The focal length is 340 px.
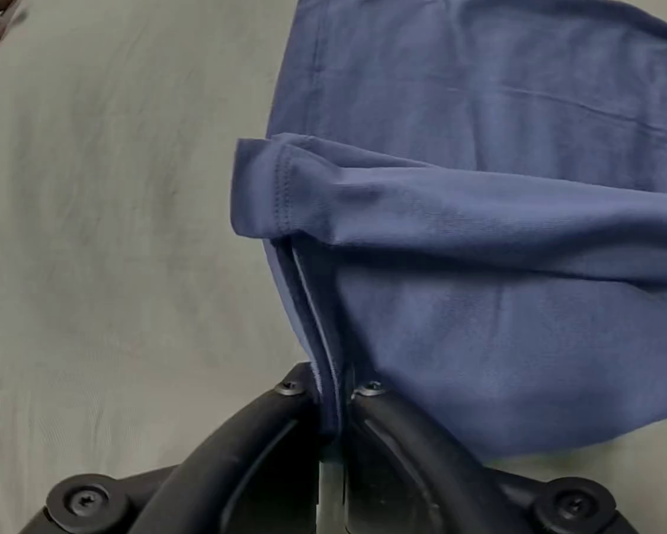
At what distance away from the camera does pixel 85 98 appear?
16.4 centimetres

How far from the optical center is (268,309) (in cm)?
12.2

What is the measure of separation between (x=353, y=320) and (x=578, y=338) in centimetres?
9.2

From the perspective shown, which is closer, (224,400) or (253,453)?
(253,453)

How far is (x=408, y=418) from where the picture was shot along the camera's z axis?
0.078m

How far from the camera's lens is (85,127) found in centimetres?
15.5

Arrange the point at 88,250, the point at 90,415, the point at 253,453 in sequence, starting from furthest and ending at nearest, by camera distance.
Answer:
1. the point at 88,250
2. the point at 90,415
3. the point at 253,453

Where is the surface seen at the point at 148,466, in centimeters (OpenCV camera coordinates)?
(-7.0, 8.1, 10.6)

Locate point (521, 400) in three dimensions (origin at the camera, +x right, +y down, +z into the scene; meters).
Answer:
(0.070, 0.053, 0.110)

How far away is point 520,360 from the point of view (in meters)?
0.112

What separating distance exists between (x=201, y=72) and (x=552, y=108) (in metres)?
0.193

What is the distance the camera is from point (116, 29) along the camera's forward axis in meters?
0.186

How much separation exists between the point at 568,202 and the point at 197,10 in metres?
0.259

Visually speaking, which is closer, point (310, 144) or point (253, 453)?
point (253, 453)

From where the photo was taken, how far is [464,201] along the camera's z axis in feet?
0.377

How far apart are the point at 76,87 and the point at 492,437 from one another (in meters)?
0.311

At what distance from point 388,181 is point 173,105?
0.407 ft

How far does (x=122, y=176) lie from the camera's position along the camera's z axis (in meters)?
0.142

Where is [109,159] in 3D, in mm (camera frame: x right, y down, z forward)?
(-119, -53, 146)

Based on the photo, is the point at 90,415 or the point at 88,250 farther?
the point at 88,250

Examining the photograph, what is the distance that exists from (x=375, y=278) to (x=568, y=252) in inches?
3.16

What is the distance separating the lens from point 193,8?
183 mm

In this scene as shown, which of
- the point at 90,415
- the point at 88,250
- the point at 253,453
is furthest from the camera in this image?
the point at 88,250
